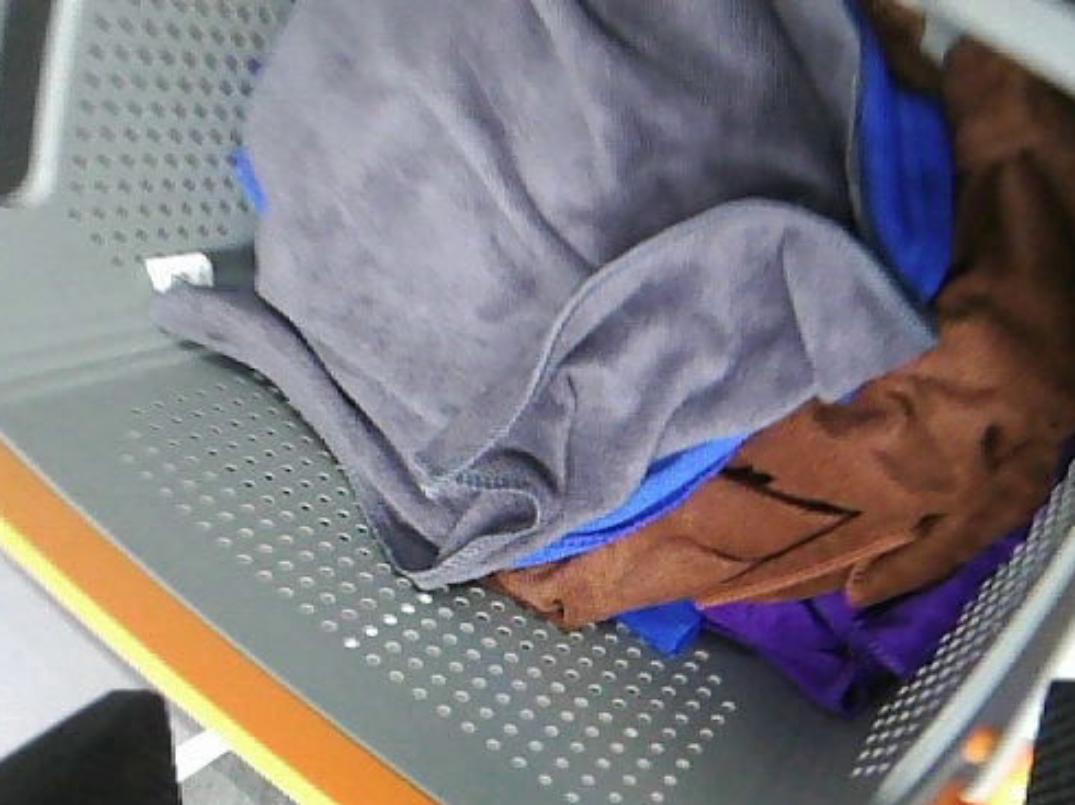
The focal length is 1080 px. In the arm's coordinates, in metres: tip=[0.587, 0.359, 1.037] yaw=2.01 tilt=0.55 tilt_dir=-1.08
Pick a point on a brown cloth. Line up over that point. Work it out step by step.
Brown cloth: pixel (872, 494)
Spot straight below the gripper: (1023, 328)
Gap right in the image ≈ -0.034 m
Gap up in the image ≈ -0.056 m
Image right, in the arm's axes = (cos(yaw), sin(yaw)) = (cos(2.01), sin(2.01)) = (-0.425, 0.905)
Image up, in the arm's axes = (-sin(yaw), cos(yaw)) = (-0.905, -0.425)
Move = gap right · image right + gap up · image up = -0.034 · (-0.425, 0.905) + (-0.056) · (-0.905, -0.425) = (0.065, -0.007) m
New position = tip + move = (0.587, 0.359) + (0.065, -0.007) = (0.652, 0.352) m
Length of the move = √(0.065² + (-0.007)²) = 0.065 m
Already lined up (within 0.02 m)? 0.065 ≥ 0.02, so no
